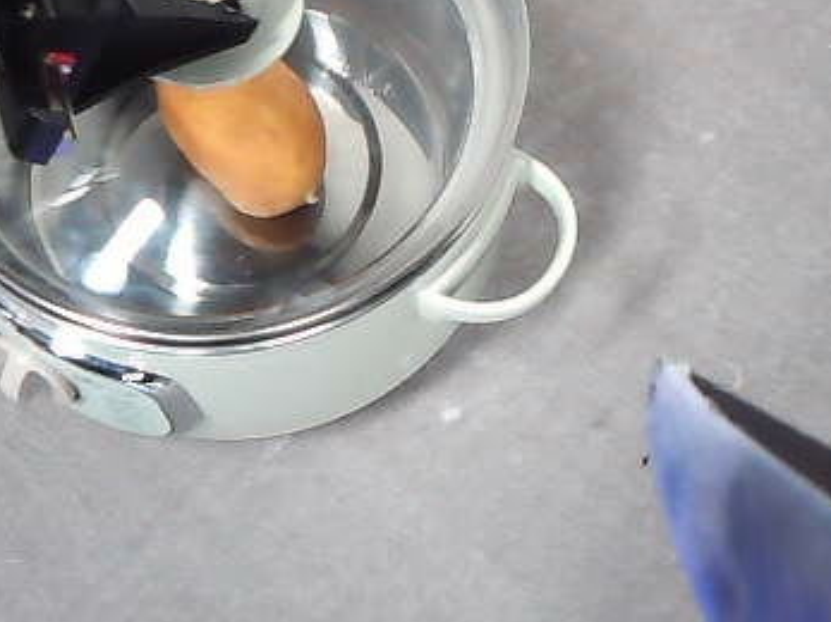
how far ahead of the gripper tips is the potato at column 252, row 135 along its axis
I'd say 30.2 centimeters.
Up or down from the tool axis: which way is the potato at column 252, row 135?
Move the gripper down.
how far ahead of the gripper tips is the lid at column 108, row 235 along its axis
I'd say 34.8 centimeters.
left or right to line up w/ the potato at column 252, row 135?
The potato at column 252, row 135? left.
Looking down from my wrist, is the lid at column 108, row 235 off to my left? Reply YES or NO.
YES.
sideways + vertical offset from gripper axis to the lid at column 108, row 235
Move 9.4 centimeters left and 13.6 centimeters down.
